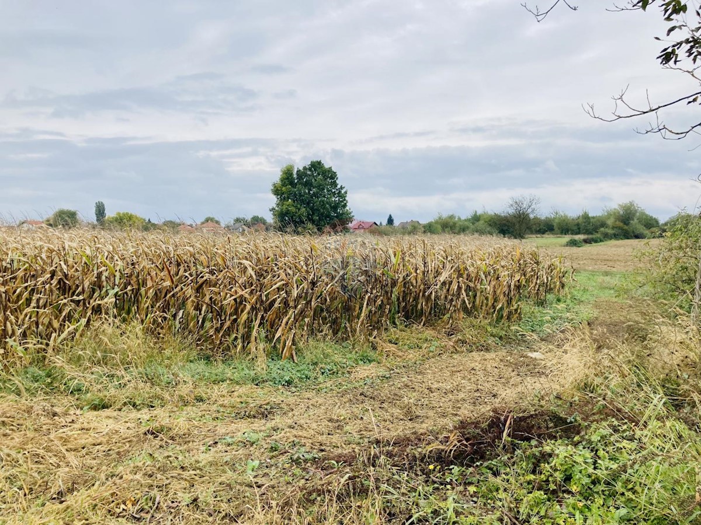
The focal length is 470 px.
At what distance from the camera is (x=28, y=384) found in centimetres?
486

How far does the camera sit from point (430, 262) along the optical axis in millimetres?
7641

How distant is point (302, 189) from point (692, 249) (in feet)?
95.6

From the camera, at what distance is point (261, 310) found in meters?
6.21

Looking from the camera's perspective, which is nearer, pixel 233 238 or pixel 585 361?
pixel 585 361

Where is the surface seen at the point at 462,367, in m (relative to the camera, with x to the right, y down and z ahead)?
(1.44, 1.35, 6.05)

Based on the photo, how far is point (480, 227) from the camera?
2750 centimetres

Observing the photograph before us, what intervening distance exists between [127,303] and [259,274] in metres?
1.75

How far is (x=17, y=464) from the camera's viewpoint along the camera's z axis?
11.4 feet

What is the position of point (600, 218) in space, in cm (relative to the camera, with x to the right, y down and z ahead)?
(2092, -369, 3938)

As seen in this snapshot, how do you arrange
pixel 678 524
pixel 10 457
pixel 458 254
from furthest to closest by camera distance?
pixel 458 254 > pixel 10 457 > pixel 678 524

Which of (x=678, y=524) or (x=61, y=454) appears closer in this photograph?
(x=678, y=524)

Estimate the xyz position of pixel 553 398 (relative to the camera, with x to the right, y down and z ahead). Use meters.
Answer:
(1.80, 1.21, 4.17)

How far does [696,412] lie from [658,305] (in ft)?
13.0

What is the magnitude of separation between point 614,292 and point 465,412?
8944 mm

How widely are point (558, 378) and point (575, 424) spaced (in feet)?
3.85

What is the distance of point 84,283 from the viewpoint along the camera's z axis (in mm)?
5906

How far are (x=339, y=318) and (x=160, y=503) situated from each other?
4.01 metres

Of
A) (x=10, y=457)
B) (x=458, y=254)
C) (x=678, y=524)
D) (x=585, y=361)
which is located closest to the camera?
(x=678, y=524)

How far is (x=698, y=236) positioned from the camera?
23.7 feet

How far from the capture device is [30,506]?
3.05 meters

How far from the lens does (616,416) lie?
371 centimetres
